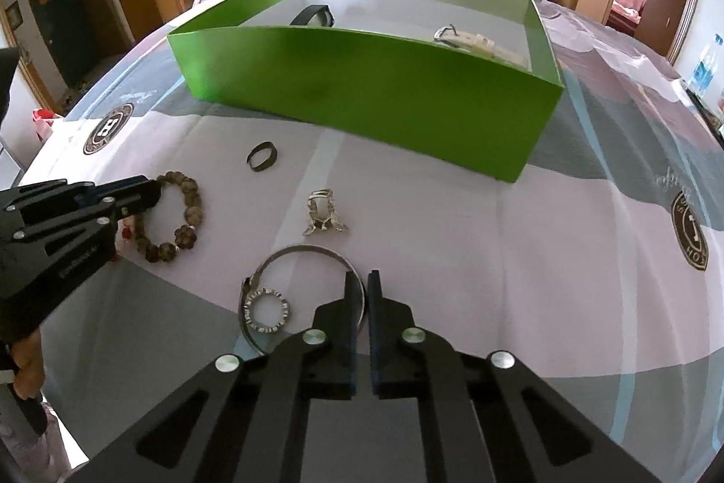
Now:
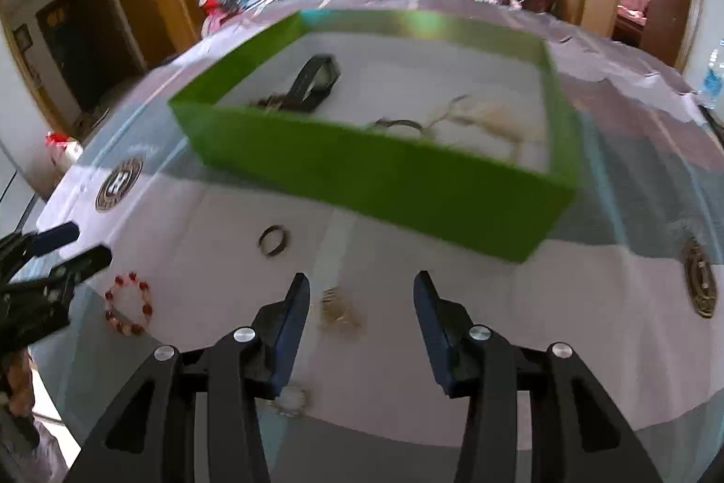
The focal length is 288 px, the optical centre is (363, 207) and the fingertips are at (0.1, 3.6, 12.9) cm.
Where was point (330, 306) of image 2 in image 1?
[317, 204]
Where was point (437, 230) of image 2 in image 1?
[428, 142]
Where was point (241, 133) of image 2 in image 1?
[238, 55]
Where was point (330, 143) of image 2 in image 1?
[327, 52]
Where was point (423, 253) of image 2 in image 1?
[413, 166]
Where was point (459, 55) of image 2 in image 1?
[450, 11]
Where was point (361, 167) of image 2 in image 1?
[356, 73]
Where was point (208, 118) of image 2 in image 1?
[207, 44]
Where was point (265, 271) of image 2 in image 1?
[253, 184]
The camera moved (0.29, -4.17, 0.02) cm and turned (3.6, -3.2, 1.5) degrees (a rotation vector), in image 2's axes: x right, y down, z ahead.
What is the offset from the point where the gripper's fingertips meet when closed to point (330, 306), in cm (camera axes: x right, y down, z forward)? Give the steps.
Match in image 1: (317, 204)
Lens distortion: small
Corrected for the turn = (317, 204) rotated by (-3.6, 3.2, -1.5) degrees = (333, 223)
Disparity in y = 223 - 306 = -83 px
Pixels from centre = 223 - 207 = 16 px
Depth = (focal length × move down - pixels from centre × move ahead) / disparity = (288 × (-4.17) - 16 × 0.02) / (-83) = (-1200.96 - 0.32) / (-83) = -1201.28 / (-83) = 14.5 cm
Right of the camera ≈ -1.8 cm
Down from the camera ≈ 5.2 cm
From the fingertips = (right, down, depth) - fingertips = (-1.8, 5.2, 14.5) - (0.1, 3.6, 12.9) = (-1.9, 1.6, 1.6) cm
Between the fingers? no
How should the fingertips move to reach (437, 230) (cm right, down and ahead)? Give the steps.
Match in image 1: (428, 142)
Lens distortion: small
Corrected for the turn = (428, 142) rotated by (-3.6, 3.2, -1.5) degrees = (443, 158)
Disparity in y = 158 - 230 = -72 px
Pixels from centre = 158 - 207 = -49 px
Depth = (focal length × move down - pixels from centre × move ahead) / disparity = (288 × (-4.17) - (-49) × 0.02) / (-72) = (-1200.96 - (-0.98)) / (-72) = -1199.98 / (-72) = 16.7 cm
Right of the camera = (x - centre x) × depth / focal length = (437 - 363) × 16.7 / 288 = 4.3 cm
Down from the camera = (y - centre y) × depth / focal length = (230 - 207) × 16.7 / 288 = 1.3 cm
From the fingertips = (right, down, depth) - fingertips = (4.3, 1.3, 16.7) - (0.1, 3.6, 12.9) = (4.2, -2.3, 3.8) cm
Between the fingers? no
